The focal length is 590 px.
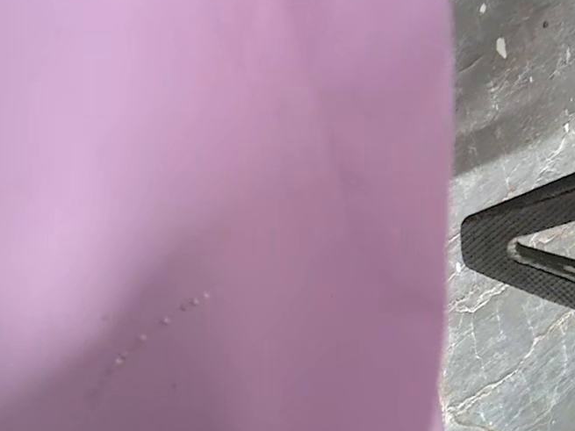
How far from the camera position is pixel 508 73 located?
19.9 centimetres

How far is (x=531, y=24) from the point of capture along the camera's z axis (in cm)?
19.9

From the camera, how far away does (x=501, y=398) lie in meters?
0.243

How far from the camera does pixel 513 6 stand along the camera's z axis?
0.632ft

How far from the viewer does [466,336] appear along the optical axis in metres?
0.221
